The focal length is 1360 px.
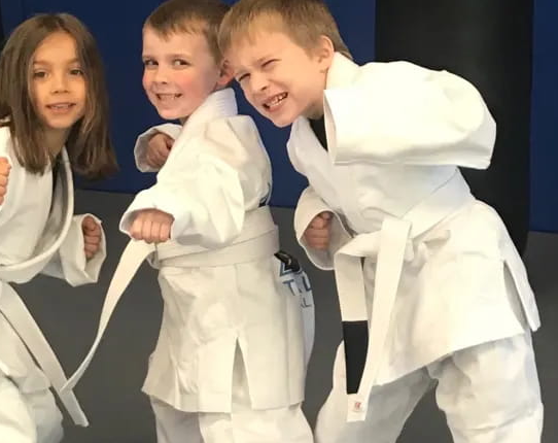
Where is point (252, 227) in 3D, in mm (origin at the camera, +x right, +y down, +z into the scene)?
(-47, 10, 2458)

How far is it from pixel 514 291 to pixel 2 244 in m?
0.90

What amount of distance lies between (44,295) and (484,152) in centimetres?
238

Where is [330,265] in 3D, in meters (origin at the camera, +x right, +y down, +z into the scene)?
(0.09, 0.08, 2.46)

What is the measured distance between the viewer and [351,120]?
6.82 ft

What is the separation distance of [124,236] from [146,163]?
7.17 ft

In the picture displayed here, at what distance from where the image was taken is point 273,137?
5.17m

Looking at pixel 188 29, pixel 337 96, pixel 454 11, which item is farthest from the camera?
pixel 454 11

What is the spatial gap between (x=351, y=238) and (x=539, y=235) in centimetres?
263

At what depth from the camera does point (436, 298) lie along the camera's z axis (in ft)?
7.24

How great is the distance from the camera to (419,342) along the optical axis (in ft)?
7.28

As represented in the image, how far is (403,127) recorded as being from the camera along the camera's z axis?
2080 mm

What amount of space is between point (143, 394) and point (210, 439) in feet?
3.55

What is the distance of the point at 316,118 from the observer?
2.33 m

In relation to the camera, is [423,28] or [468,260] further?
[423,28]

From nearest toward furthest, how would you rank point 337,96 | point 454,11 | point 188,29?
1. point 337,96
2. point 188,29
3. point 454,11

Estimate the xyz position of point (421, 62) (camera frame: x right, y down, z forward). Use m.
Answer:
(0.40, -0.45, 3.87)

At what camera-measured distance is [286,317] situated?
248cm

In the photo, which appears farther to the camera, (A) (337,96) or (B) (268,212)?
(B) (268,212)

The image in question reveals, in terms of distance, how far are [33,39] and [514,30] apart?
6.01ft

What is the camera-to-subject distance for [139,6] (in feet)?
17.5

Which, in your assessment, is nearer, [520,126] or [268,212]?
[268,212]

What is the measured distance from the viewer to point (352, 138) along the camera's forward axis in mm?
2076
